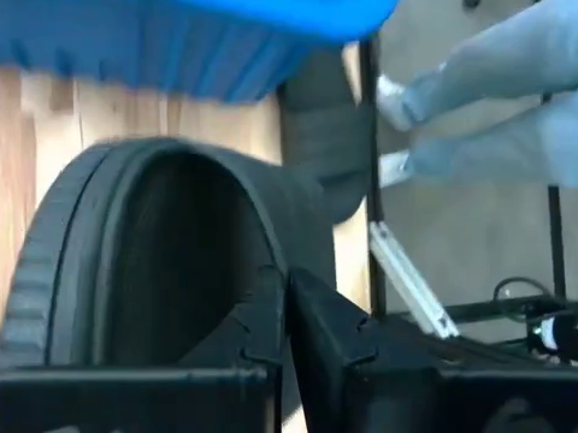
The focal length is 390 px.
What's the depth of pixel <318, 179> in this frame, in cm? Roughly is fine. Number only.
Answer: 41
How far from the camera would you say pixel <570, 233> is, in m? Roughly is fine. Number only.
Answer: 1.74
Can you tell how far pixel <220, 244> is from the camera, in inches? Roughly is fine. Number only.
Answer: 6
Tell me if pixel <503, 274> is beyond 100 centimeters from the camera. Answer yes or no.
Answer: yes
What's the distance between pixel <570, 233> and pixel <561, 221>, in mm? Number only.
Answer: 69
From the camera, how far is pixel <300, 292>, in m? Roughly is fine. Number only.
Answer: 0.09
